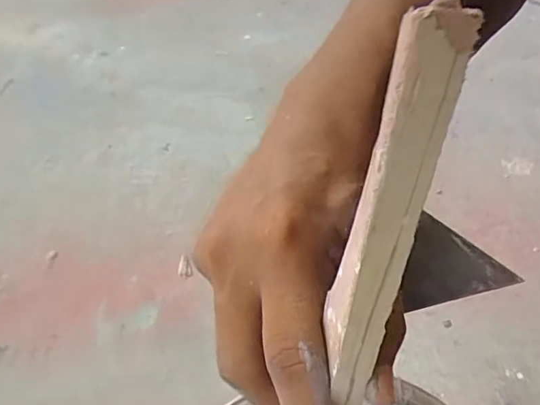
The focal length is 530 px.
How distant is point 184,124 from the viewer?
0.867 metres

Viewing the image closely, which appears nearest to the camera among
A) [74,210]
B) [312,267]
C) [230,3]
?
[312,267]

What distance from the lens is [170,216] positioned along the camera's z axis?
68.9 cm

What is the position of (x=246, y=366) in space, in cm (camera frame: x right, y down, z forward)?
(-0.9, 6.2, 19.8)

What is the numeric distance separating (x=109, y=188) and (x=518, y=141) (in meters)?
0.557

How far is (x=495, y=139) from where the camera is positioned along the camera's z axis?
0.714 metres

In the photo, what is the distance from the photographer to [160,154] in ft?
2.681

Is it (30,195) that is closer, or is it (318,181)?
(318,181)

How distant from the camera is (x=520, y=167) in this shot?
67.5 cm

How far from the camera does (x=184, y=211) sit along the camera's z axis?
2.261 ft

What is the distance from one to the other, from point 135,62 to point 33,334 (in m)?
0.584

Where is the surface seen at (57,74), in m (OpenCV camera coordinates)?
(-0.356, -0.214, 1.052)

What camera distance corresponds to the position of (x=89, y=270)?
659mm

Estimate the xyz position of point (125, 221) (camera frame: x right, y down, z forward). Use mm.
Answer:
(-170, 28, 696)

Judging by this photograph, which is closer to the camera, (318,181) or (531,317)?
(318,181)

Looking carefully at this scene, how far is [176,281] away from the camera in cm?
61.4

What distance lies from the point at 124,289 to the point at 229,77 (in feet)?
1.535

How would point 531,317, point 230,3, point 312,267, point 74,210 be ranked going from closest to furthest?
point 312,267
point 531,317
point 74,210
point 230,3

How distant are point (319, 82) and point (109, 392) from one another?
0.400 metres

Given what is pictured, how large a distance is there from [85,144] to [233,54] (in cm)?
31.0

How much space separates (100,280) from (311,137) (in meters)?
0.486

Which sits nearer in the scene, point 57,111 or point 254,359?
point 254,359

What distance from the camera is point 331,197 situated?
0.647ft
